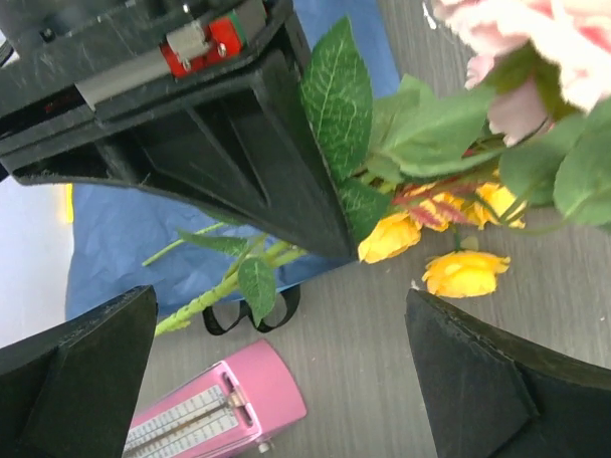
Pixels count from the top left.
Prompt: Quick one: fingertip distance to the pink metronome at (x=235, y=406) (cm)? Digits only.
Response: 29.9

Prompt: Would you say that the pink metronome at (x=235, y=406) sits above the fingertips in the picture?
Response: no

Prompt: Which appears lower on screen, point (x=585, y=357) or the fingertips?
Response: point (x=585, y=357)

